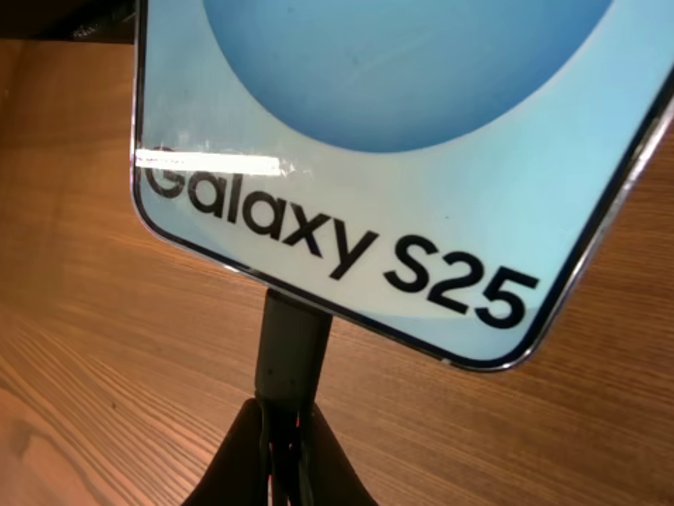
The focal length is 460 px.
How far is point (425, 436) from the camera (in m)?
0.284
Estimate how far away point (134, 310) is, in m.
0.465
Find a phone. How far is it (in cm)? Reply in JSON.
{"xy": [392, 150], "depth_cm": 5.9}
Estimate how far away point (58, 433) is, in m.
0.503
